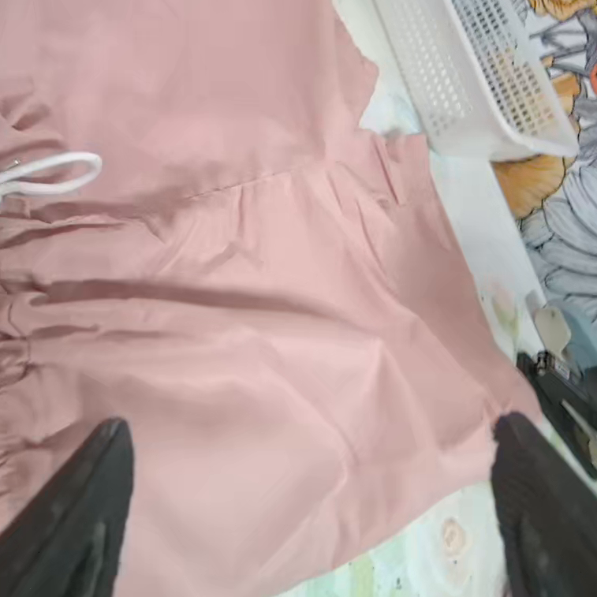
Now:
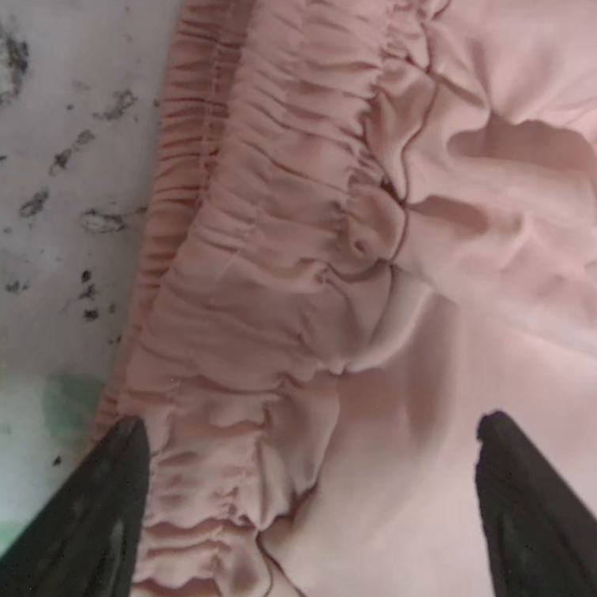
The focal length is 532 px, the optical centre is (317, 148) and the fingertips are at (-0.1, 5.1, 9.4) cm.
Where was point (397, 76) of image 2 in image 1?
out of view
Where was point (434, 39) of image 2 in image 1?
[2, 280]
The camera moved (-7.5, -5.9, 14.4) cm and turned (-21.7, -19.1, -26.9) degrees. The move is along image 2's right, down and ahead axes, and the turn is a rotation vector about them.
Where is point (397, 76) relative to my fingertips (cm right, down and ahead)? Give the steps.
Same point in image 1: out of view, so can't triangulate
Depth ≈ 12.1 cm
Right of the camera = (x - centre x) * depth / focal length = (397 - 317) * 12.1 / 532 = 1.8 cm
Down from the camera = (y - centre y) * depth / focal length = (76 - 148) * 12.1 / 532 = -1.6 cm
Offset = (right, down, depth) - fingertips = (1.8, -1.6, 12.1) - (-0.1, 5.1, 9.4) = (1.9, -6.7, 2.7) cm
Is that point where the fingertips would close? no
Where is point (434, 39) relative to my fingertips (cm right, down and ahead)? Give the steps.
Same point in image 1: (2, 280)
Lens distortion: small
Without the rotation = (2, 280) rotated by (21.7, 19.1, 26.9) degrees = (223, -25)
Shift in x = 223 - 434 = -211 px
Pixels from centre = 223 - 317 = -94 px
Depth = (focal length * move right - pixels from centre * move ahead) / shift = (532 * (-7.5) - (-94) * 14.4) / (-211) = (-3990 - (-1353.6)) / (-211) = -2636.4 / (-211) = 12.5 cm
Right of the camera ≈ 2.8 cm
Down from the camera ≈ -2.4 cm
Offset = (right, down, depth) - fingertips = (2.8, -2.4, 12.5) - (-0.1, 5.1, 9.4) = (2.9, -7.5, 3.1) cm
Is that point where the fingertips would close? no
